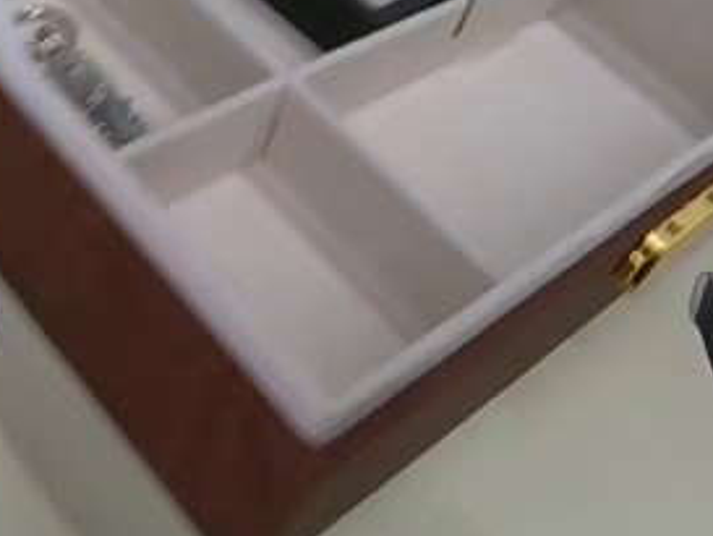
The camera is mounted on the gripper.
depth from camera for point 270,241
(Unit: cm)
roughly 24.5 cm
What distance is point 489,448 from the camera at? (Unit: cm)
roughly 23.6 cm
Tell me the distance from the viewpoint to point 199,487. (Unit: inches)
roughly 7.6 in
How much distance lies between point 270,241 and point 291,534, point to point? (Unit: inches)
roughly 3.2 in
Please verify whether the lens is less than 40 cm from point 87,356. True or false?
true
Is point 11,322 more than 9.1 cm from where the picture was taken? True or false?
true
